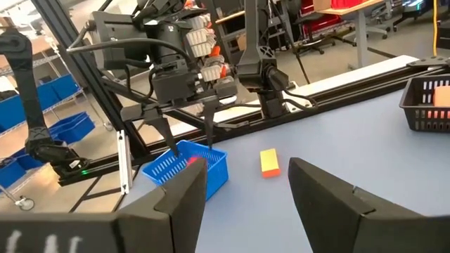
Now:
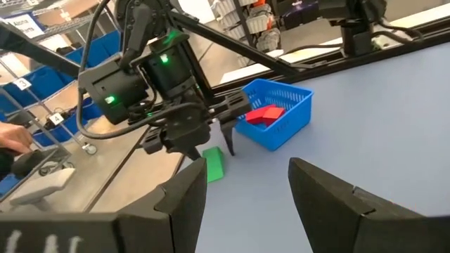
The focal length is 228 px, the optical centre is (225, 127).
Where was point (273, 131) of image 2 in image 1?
hidden
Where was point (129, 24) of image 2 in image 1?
moved
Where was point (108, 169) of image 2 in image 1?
hidden
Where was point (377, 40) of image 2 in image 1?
[287, 104]
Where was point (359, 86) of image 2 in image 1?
[272, 146]
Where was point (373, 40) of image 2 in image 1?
[283, 104]
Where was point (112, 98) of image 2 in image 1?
moved
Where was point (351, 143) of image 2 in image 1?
[258, 204]
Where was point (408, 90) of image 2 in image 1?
[306, 151]
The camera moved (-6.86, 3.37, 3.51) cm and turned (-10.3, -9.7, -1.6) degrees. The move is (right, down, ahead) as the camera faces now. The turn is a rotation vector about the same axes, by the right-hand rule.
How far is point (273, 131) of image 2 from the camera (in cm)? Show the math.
Same point in image 1: hidden, so can't triangulate
Estimated depth ≈ 34.1 cm
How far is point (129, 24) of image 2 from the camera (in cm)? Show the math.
Same point in image 1: it moved, so can't triangulate
Estimated depth ≈ 26.7 cm
